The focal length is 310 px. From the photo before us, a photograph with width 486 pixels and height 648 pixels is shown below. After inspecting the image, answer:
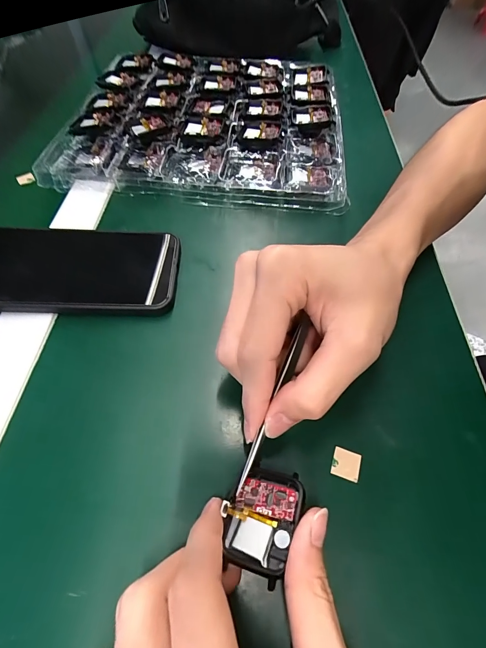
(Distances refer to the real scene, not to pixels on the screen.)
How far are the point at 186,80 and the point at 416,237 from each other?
0.331 m

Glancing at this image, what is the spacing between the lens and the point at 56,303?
0.730 ft

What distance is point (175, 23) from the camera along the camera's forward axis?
440 mm

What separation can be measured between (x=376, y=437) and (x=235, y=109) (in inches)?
14.09

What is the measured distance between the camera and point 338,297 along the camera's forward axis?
0.536ft

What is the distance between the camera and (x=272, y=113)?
13.30 inches

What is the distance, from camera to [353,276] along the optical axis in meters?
0.166

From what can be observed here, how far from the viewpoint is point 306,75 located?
1.252ft

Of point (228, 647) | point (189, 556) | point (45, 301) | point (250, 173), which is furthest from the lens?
point (250, 173)

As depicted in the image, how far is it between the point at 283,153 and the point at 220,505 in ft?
0.980

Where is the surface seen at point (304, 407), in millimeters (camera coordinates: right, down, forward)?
(29, 40, 151)

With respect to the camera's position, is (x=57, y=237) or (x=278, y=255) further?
(x=57, y=237)

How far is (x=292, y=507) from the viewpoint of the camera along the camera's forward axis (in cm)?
15.5

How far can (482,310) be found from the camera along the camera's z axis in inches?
47.08

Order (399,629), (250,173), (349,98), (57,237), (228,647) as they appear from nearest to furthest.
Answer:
(228,647) → (399,629) → (57,237) → (250,173) → (349,98)

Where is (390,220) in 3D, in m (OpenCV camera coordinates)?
(0.100, -0.070, 0.214)

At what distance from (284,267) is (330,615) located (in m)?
0.142

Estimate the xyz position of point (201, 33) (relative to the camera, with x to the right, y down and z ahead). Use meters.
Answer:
(-0.056, -0.391, 0.423)

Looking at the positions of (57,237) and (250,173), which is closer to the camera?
(57,237)

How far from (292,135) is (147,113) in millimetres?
154

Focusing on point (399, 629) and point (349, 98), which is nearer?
point (399, 629)

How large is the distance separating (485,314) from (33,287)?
4.722 feet

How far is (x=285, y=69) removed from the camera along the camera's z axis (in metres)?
0.401
